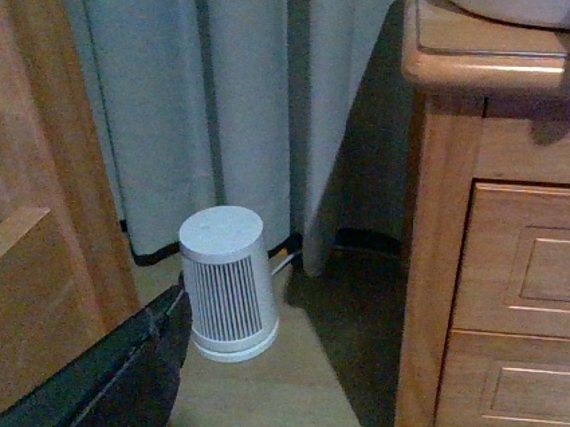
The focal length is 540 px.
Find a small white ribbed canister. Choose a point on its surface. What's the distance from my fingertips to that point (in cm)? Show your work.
Where the fingertips would meet: at (401, 309), depth ≈ 10.2 cm
Small white ribbed canister: at (228, 285), depth ≈ 71.3 cm
Forward = object depth − fingertip depth = 71.3 − 10.2 = 61.1 cm
Right of the fingertips ≈ -17.7 cm
Down from the fingertips ≈ 9.7 cm
Total distance = √(forward² + right² + down²) = √(61.1² + (-17.7)² + 9.7²) = 64.3 cm
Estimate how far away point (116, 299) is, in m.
0.438
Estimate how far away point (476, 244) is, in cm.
41.3
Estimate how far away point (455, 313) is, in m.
0.456
